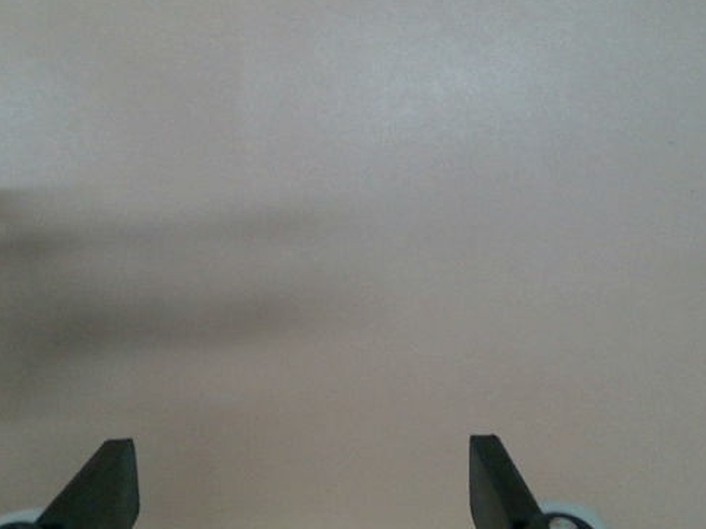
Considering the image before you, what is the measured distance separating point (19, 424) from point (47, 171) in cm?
29.3

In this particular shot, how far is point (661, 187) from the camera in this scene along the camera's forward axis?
1.933 ft

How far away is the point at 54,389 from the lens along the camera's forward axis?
0.633 metres

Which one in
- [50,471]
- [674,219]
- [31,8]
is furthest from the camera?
[50,471]

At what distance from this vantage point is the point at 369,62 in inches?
22.03

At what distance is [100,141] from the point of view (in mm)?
574

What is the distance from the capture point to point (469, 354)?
24.70 inches

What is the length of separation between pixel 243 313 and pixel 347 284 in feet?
0.385

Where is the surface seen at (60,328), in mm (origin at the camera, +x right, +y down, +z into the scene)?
(-322, 70, 617)

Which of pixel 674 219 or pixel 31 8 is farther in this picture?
pixel 674 219

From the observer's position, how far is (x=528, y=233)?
0.599m

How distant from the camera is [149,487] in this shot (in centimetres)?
65.9

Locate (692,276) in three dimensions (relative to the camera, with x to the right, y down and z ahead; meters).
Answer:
(0.363, 0.013, 0.610)

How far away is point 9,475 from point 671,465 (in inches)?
30.02

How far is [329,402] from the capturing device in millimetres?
638

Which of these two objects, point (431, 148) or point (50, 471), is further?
point (50, 471)

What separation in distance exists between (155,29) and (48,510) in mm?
535

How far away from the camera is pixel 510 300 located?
0.614 meters

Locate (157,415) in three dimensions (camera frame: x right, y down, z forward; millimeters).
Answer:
(-221, 171, 640)

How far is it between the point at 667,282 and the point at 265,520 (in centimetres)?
52.5

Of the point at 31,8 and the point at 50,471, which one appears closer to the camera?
the point at 31,8

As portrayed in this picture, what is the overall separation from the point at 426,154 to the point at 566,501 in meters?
0.433

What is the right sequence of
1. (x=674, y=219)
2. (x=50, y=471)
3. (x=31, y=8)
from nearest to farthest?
(x=31, y=8) → (x=674, y=219) → (x=50, y=471)
